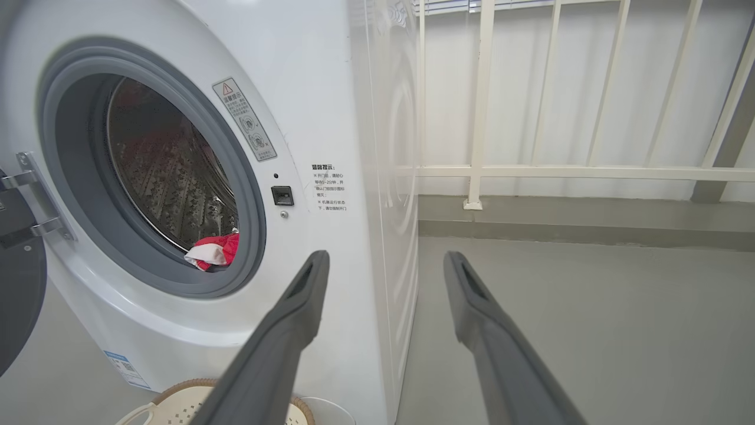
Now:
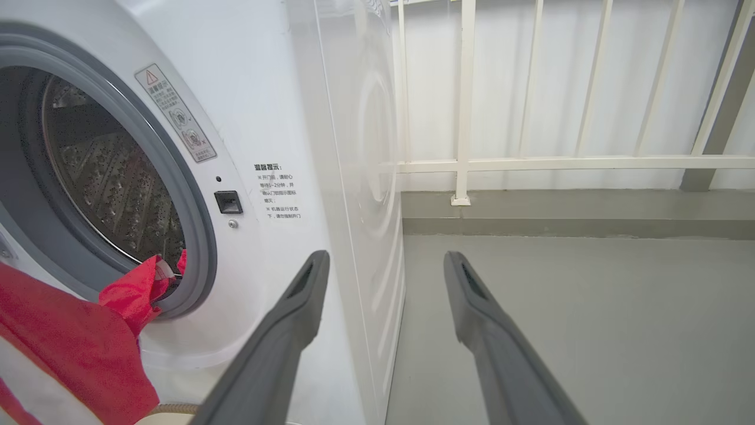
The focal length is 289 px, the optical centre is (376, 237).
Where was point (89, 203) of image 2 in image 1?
[138, 194]
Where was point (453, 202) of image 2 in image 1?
[465, 206]
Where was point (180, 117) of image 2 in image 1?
[249, 122]
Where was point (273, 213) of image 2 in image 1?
[323, 206]
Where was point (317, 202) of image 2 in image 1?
[361, 197]
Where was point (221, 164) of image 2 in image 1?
[280, 164]
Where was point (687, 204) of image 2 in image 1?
[696, 215]
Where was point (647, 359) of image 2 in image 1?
[650, 360]
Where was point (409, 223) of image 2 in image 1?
[423, 225]
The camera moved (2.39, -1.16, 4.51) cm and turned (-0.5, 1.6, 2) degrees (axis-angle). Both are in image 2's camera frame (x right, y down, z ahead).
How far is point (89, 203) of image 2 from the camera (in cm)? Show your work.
Same point in image 1: (138, 194)
Lens distortion: too large to triangulate
Depth ≈ 46.7 cm
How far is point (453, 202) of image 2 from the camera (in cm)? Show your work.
Same point in image 1: (465, 206)
Lens distortion: small
Corrected for the turn = (465, 206) rotated by (0.5, -1.6, -2) degrees = (455, 201)
Disparity in x = 455 - 453 = 2 px, too small to triangulate
Depth ≈ 120.9 cm
